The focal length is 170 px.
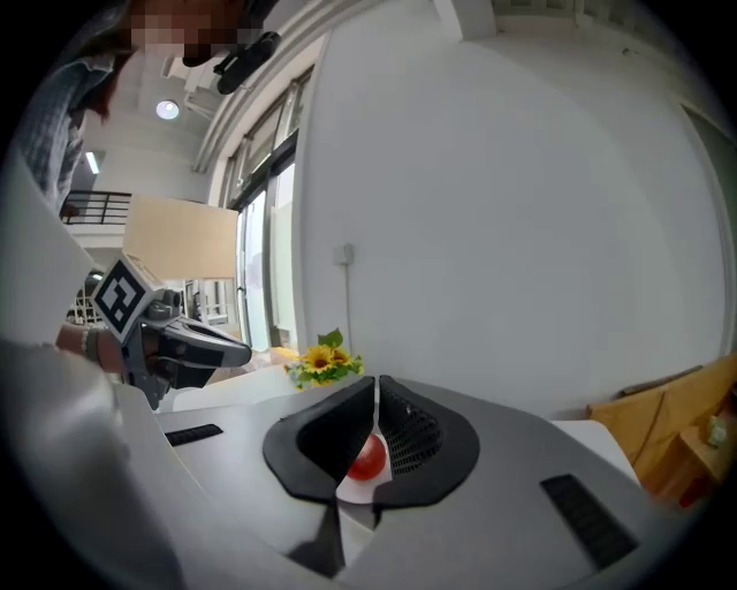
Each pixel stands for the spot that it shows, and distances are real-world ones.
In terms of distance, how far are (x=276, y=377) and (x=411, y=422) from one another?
0.75m

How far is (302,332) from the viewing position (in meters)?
0.88

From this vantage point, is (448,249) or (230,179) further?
(230,179)

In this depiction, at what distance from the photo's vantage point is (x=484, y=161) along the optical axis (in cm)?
42.9

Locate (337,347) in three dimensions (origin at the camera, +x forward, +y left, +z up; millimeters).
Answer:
(565, 125, -182)

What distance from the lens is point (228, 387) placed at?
0.50 meters

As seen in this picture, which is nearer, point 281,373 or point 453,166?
point 453,166

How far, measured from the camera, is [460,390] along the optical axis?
0.50 meters

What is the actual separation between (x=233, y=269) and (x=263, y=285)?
1.097 feet

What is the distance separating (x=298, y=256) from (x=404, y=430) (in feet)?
3.05

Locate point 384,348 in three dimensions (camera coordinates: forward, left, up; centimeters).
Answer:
(65.0, -3.5, -21.2)

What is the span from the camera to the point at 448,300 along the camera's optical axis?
52.5 centimetres

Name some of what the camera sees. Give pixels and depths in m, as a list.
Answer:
- wall [517, 231]: 0.408 m

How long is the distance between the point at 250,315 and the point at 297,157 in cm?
194.0

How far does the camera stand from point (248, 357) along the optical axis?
0.17 m

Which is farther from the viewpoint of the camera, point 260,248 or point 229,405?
point 260,248

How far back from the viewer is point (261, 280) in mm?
1606

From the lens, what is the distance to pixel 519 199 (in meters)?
0.39
